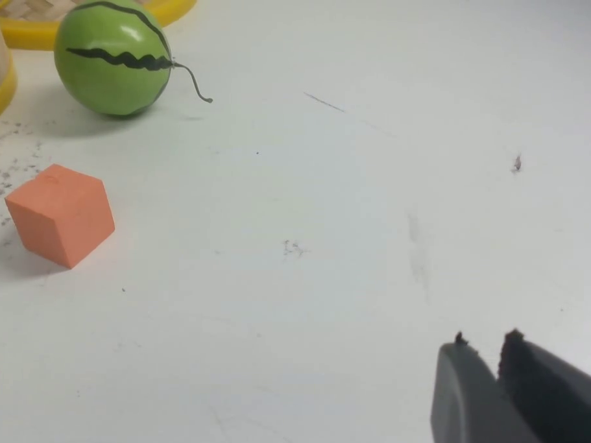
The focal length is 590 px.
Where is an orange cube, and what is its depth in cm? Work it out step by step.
Pixel: (58, 205)
Edges: (22, 242), (104, 188)
Span in the image = √((104 − 22)² + (242 − 188)²) = 98 px
Real span ≈ 5.4 cm
Depth = focal length × real span / span in the image = 590 × 5.4 / 98 = 32.5 cm
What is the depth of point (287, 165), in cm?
36.7
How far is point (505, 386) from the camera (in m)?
0.101
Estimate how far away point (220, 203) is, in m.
0.344
